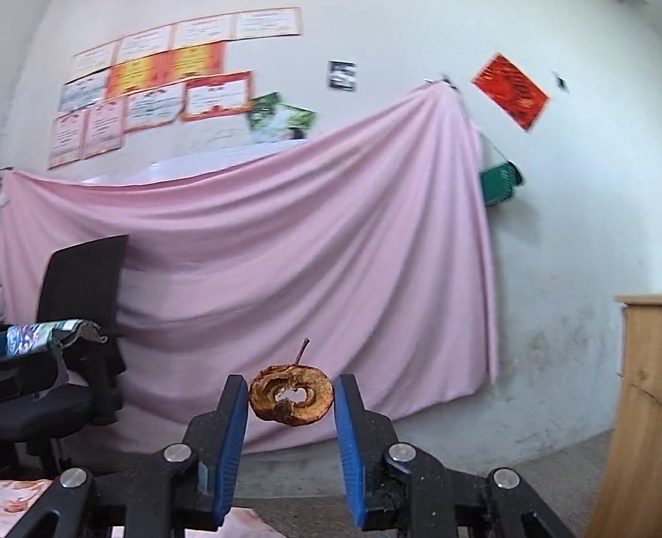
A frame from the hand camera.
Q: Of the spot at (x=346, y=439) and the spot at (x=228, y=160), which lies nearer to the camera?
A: The spot at (x=346, y=439)
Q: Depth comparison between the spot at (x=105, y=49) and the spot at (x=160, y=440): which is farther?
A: The spot at (x=105, y=49)
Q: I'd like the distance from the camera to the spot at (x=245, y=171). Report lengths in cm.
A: 108.4 centimetres
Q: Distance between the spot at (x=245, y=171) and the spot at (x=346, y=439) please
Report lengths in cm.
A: 109.4 centimetres
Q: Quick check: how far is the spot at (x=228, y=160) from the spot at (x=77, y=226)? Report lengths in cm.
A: 60.4 centimetres
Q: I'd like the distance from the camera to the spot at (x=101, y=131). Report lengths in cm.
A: 111.9 centimetres
